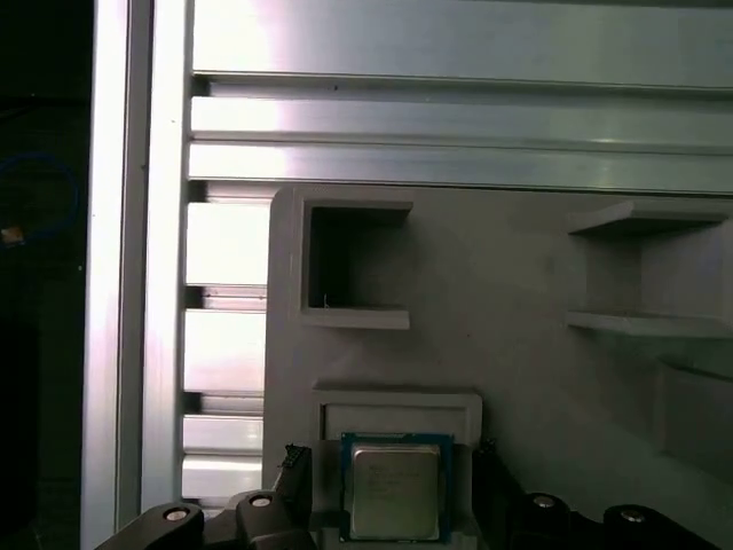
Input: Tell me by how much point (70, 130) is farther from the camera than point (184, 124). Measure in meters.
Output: 0.833 m
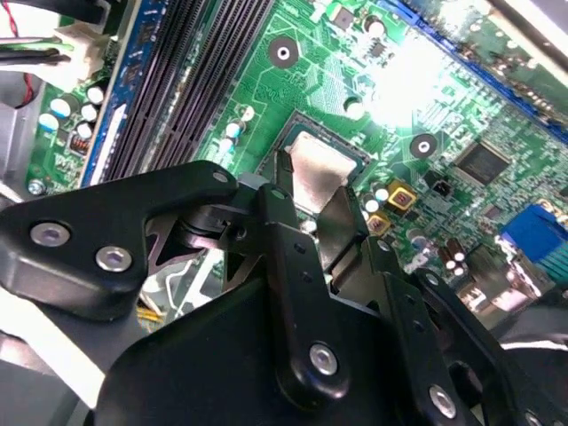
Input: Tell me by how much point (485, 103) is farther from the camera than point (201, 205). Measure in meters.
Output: 0.047 m
